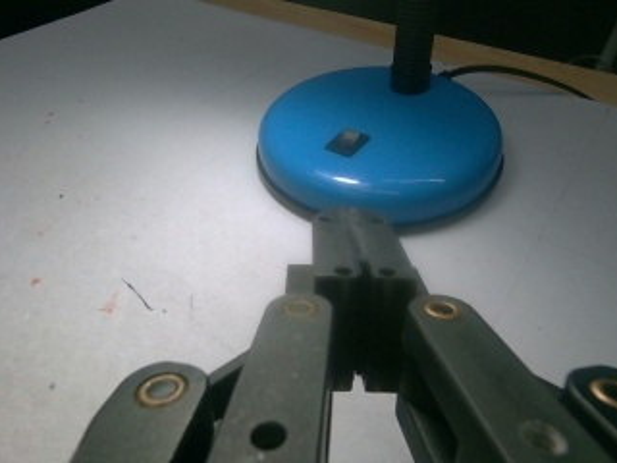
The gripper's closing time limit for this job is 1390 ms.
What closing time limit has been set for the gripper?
The closing time limit is 1390 ms.
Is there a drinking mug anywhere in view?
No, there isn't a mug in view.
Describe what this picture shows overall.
A dark grey gripper with its jaws together reaches over a pale tabletop toward a round blue base. A black ribbed neck rises from the base and a dark cable runs off behind it. The pale surface has a few small reddish and dark marks.
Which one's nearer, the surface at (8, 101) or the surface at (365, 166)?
the surface at (365, 166)
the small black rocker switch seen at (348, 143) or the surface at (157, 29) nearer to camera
the small black rocker switch seen at (348, 143)
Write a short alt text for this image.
A grey robotic gripper in front of a round blue base with a ribbed black neck, on a pale table.
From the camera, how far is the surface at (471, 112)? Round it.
approx. 23 cm
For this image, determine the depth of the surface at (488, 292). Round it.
approx. 18 cm
